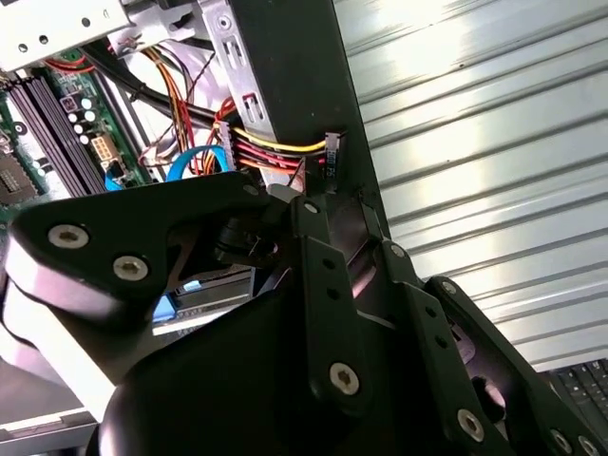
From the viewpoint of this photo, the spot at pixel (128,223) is 0.08m away.
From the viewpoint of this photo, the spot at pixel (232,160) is 0.17m away.
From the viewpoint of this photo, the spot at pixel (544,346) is 0.43m away.
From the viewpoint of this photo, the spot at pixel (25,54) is 0.16m away.
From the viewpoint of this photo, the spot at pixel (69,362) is 0.07m away.
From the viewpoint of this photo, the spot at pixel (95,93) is 0.31m away.
